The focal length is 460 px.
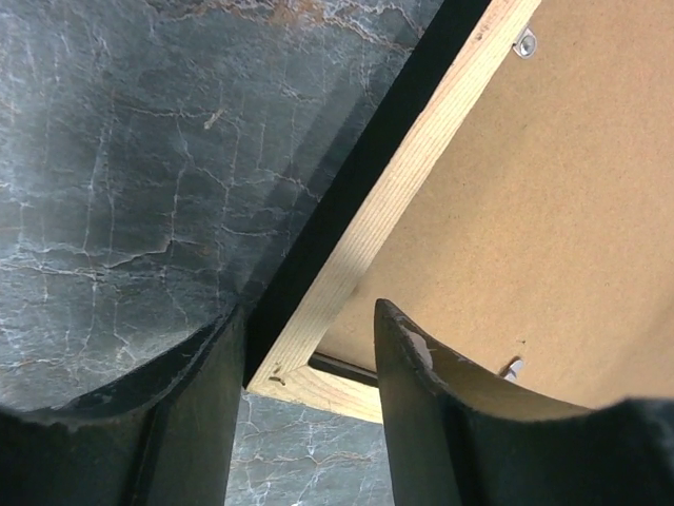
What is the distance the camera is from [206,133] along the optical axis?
0.123m

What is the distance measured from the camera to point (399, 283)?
16.9 centimetres

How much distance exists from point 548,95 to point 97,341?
0.169m

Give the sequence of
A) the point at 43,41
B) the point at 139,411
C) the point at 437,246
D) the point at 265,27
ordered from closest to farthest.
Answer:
the point at 139,411, the point at 43,41, the point at 265,27, the point at 437,246

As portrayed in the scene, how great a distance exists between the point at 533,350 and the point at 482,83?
0.145 meters

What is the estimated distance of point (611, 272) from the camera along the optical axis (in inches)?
9.08

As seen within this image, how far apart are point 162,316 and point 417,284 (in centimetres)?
9.2

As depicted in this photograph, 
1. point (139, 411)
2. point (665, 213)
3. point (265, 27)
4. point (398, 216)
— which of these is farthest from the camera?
point (665, 213)

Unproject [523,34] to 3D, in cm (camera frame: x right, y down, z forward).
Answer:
(6.0, -7.0, 14.9)

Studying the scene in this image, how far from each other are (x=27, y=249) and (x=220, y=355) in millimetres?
58

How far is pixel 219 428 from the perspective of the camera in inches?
4.08

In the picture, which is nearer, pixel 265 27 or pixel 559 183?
pixel 265 27

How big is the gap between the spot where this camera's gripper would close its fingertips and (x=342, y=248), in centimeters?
2.6

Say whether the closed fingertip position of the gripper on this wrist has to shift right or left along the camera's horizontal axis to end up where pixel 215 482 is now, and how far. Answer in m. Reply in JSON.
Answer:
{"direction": "left", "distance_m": 0.017}

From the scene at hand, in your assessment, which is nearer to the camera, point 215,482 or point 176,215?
point 215,482

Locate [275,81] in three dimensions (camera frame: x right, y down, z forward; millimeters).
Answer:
(-17, -48, 126)

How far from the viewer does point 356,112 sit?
142 mm

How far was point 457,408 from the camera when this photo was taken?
67 millimetres

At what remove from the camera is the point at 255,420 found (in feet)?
0.568

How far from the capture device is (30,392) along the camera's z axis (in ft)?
0.418

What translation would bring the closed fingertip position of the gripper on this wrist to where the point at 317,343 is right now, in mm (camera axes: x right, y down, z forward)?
(3, 11, 2)

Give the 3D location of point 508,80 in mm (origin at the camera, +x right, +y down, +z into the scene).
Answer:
(56, -57, 153)

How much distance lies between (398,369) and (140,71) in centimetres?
9.4

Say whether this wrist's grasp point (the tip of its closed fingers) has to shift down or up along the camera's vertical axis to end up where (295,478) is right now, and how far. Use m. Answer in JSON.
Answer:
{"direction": "down", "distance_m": 0.080}

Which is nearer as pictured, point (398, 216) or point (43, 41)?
point (43, 41)

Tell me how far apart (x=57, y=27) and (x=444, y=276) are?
14.4 cm

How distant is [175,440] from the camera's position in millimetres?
70
